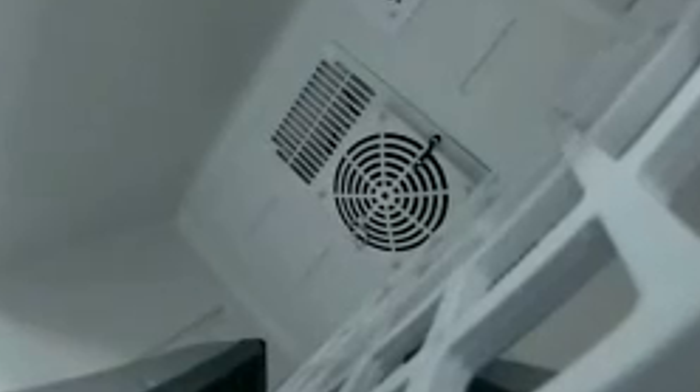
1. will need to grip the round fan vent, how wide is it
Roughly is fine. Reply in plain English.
8 centimeters wide.
